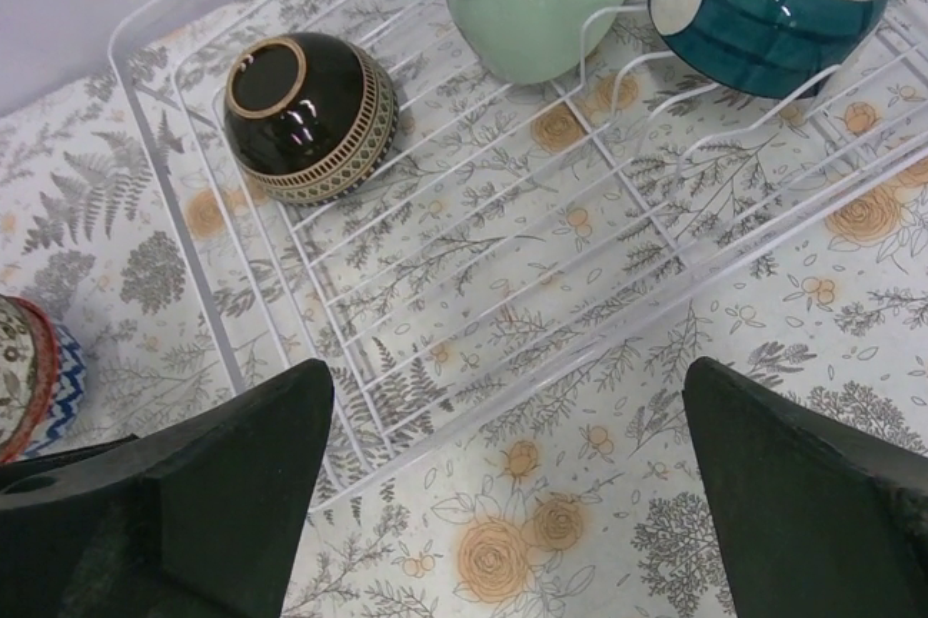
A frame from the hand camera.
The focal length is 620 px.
[request] Give me the depth of the brown bowl. Measure in inches. A rough figure will do.
[reply] ~14 inches
[request] would the brown bowl be more than 2.8 inches across
[reply] yes
